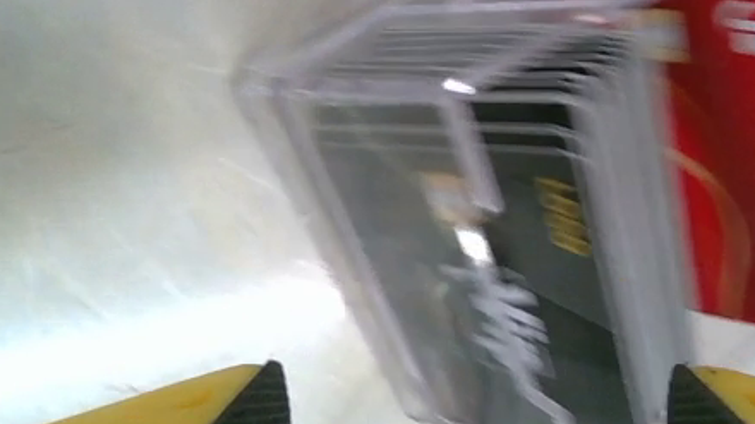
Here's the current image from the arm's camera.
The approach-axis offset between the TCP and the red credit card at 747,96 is 1.9 in.
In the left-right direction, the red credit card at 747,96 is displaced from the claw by 2.0 in to the right.
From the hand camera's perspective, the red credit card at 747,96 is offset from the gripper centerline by 1.0 in up.
